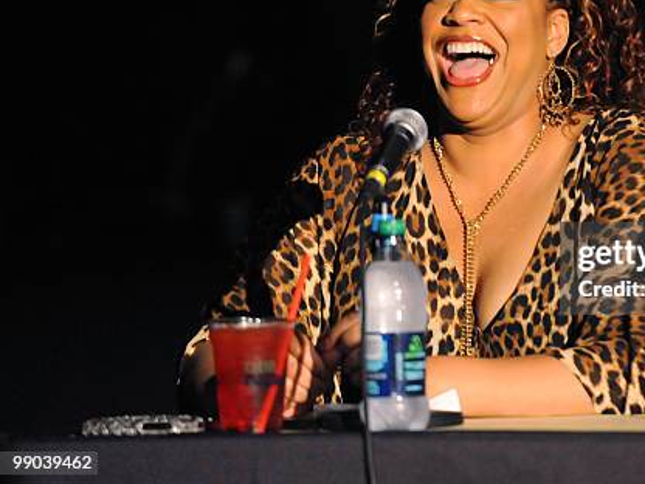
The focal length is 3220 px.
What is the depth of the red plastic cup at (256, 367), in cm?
427.7
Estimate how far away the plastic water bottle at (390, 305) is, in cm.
415.2
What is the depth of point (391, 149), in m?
4.32
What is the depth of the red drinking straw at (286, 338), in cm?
430.9
